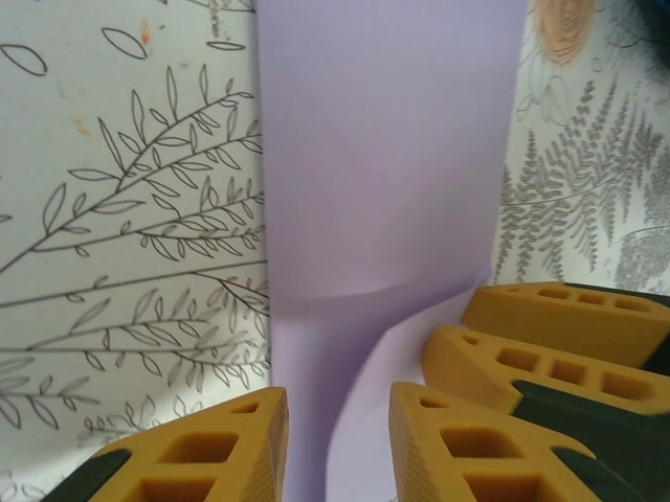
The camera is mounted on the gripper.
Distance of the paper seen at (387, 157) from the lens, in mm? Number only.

116

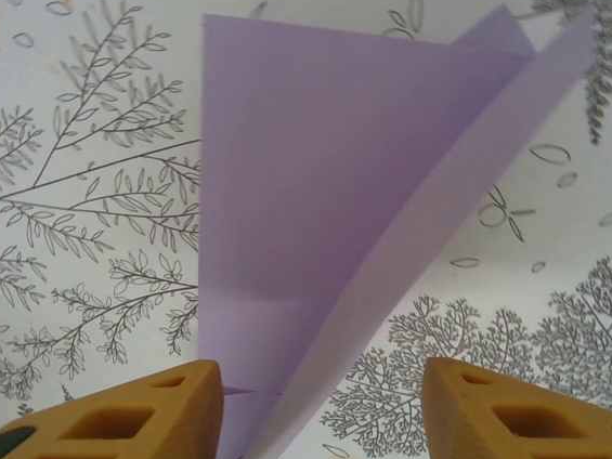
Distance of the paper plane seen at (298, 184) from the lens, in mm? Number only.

121

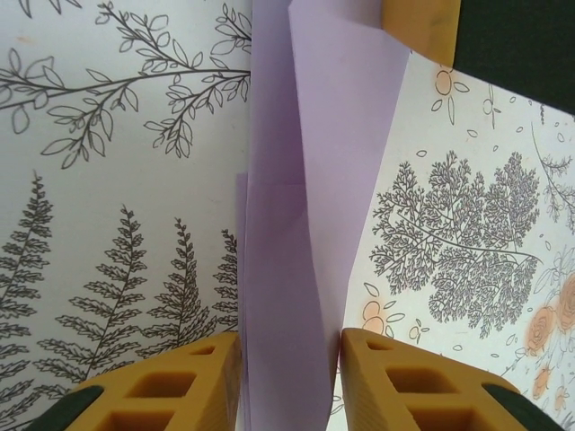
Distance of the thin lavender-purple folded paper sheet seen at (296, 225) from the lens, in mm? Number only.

99

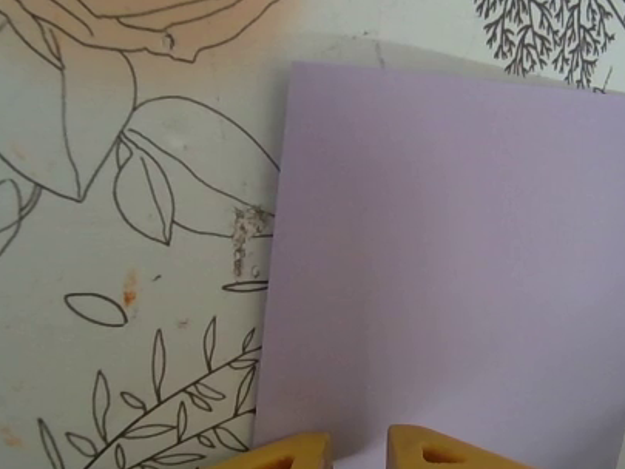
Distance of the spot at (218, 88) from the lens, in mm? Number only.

70

